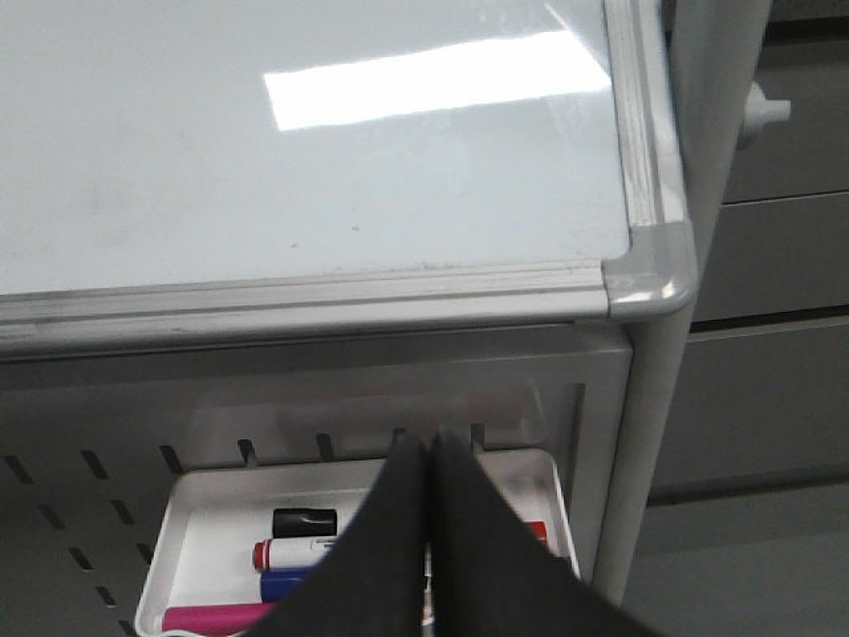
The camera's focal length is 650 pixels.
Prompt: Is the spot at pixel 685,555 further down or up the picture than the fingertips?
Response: Down

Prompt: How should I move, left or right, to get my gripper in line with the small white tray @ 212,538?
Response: Left

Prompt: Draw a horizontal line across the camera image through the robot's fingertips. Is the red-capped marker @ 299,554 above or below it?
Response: Below

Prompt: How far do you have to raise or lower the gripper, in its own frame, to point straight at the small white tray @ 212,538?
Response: 15.9 cm down

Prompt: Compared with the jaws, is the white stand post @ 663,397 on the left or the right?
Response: Right

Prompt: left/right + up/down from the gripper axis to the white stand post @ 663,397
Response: 10.7 cm right, 7.2 cm down

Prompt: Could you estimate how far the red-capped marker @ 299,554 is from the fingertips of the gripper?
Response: ~22.5 cm

